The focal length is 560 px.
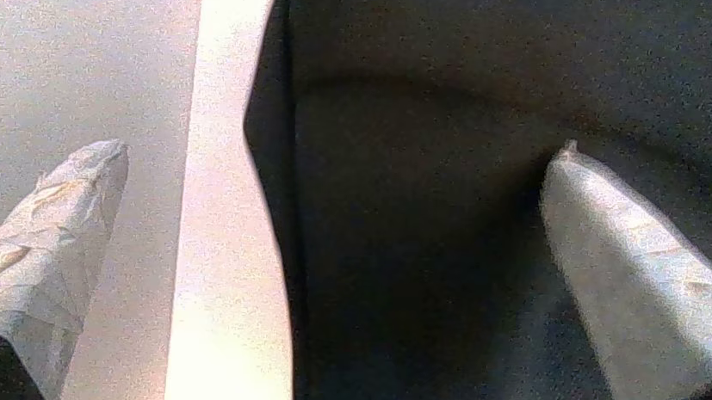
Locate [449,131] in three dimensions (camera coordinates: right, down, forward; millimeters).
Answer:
(19, -14, 118)

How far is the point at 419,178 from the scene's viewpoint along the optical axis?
0.377 feet

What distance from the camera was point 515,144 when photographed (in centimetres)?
11.9

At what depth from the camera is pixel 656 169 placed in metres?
0.121

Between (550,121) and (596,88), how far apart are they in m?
0.011

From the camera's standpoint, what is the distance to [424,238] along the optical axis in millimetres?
112

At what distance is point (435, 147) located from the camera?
4.60 inches

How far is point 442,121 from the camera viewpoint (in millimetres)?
118

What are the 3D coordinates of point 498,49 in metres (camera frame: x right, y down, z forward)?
(0.029, -0.031, 0.118)

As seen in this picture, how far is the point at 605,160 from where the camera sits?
12.0 centimetres

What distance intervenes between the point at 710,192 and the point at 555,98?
0.036m

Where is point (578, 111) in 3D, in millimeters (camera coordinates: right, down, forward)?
(45, -18, 120)

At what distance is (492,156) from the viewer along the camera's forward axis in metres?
0.118

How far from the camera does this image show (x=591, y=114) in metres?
0.120
